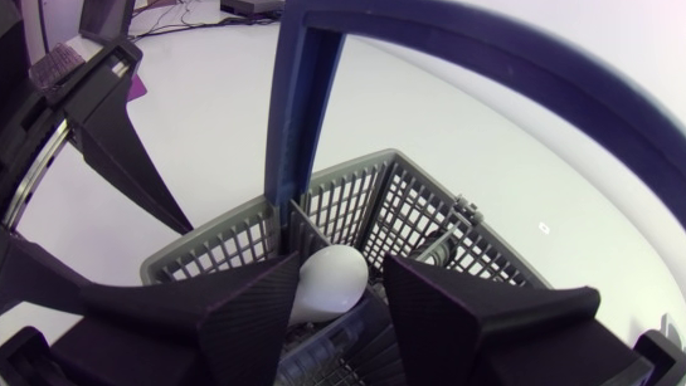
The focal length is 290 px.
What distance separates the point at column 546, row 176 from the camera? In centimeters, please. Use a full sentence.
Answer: Measured from the camera, the point at column 546, row 176 is 40.5 centimetres away.
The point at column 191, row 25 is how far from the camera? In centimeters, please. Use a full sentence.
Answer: The distance from the camera to the point at column 191, row 25 is 64.4 centimetres.
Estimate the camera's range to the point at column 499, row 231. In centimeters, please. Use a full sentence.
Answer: The range from the camera to the point at column 499, row 231 is 29.9 centimetres.
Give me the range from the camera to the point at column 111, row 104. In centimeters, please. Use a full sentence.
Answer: The range from the camera to the point at column 111, row 104 is 8.6 centimetres.
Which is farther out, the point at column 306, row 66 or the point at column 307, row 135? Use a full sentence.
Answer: Looking at the point at column 306, row 66 and the point at column 307, row 135, the one further back is the point at column 307, row 135.
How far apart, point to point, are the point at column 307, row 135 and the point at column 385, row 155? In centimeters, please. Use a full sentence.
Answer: The 3D distance between the point at column 307, row 135 and the point at column 385, row 155 comes to 7.4 centimetres.
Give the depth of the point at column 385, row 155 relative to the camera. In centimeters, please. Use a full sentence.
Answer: The camera sees the point at column 385, row 155 at a depth of 16.5 centimetres.
